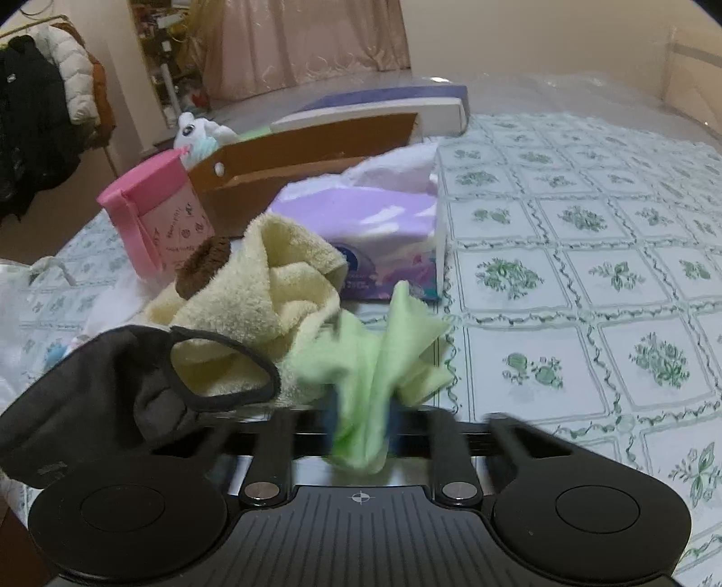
Q1. Of the two, the black face mask located at (99, 393) and the green-patterned tablecloth located at (587, 271), which is closest to the camera?
A1. the black face mask

Q2. Checking: how far is the green-patterned tablecloth located at (587, 271) from the black face mask located at (99, 393)?
A2. ~338 mm

Q3. Estimate how far the surface at (555, 272) lies from the yellow towel located at (271, 293) in the physical scene.
A3. ~208 mm

Q4. How far is the yellow towel located at (271, 293) from me, looking through this camera?
A4. ~182 mm

Q5. Which is the closer of the two, the surface at (205, 232) or the purple tissue pack located at (375, 230)?
A5. the purple tissue pack located at (375, 230)

Q6. camera to the light green cloth located at (388, 352) distance pls
A6. ~136 mm

Q7. Is the camera more than 60 mm away from the surface at (263, 556)?
A7. no

